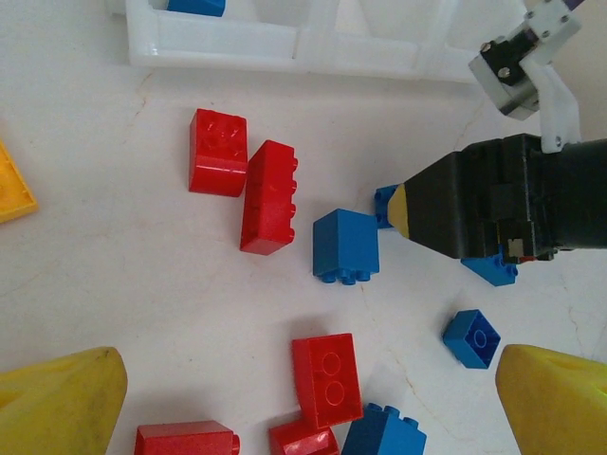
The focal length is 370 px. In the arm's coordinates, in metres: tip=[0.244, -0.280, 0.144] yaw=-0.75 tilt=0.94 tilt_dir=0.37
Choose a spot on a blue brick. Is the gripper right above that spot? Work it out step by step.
Blue brick: pixel (344, 236)
Where the gripper would land: (188, 368)
Error right in the picture ≈ 0.081 m
Error up in the picture ≈ 0.076 m
Picture right, in the arm's axes = (cos(yaw), sin(yaw)) = (cos(-0.75), sin(-0.75)) = (0.732, -0.682)
Picture up, in the arm's axes = (-sin(yaw), cos(yaw)) = (0.682, 0.732)
Move = error right · picture right + error up · picture up = 0.081 · (0.732, -0.682) + 0.076 · (0.682, 0.732) = (0.111, 0.000) m
Target = tip + move = (0.244, -0.280) + (0.111, 0.000) = (0.355, -0.280) m
Length of the move = √(0.111² + 0.000²) = 0.111 m
Lined up (within 0.02 m)? 0.111 ≥ 0.02, so no
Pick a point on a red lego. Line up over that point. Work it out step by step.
Red lego: pixel (218, 135)
Where the gripper would land: (188, 368)
Error right in the picture ≈ -0.001 m
Error up in the picture ≈ 0.132 m
Picture right, in the arm's axes = (cos(yaw), sin(yaw)) = (cos(-0.75), sin(-0.75)) = (0.732, -0.682)
Picture up, in the arm's axes = (-sin(yaw), cos(yaw)) = (0.682, 0.732)
Move = error right · picture right + error up · picture up = -0.001 · (0.732, -0.682) + 0.132 · (0.682, 0.732) = (0.089, 0.097) m
Target = tip + move = (0.244, -0.280) + (0.089, 0.097) = (0.333, -0.183) m
Length of the move = √(0.089² + 0.097²) = 0.132 m
Lined up to begin with (within 0.02 m)? 0.132 ≥ 0.02, so no
